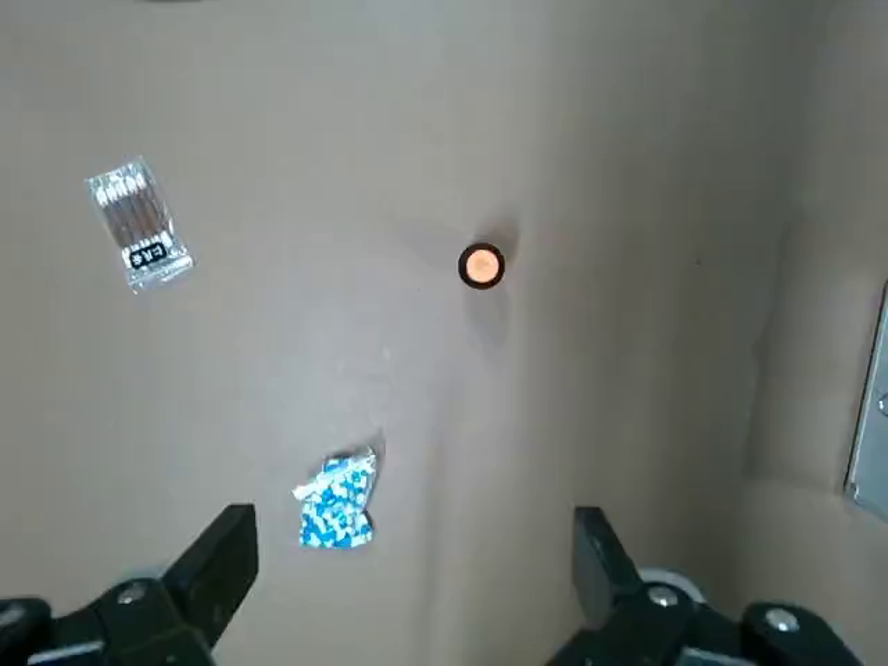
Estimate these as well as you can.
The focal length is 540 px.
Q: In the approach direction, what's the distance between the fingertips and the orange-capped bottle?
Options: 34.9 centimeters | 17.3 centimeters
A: 34.9 centimeters
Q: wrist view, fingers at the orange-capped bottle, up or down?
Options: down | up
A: up
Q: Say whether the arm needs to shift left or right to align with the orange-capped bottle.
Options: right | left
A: right
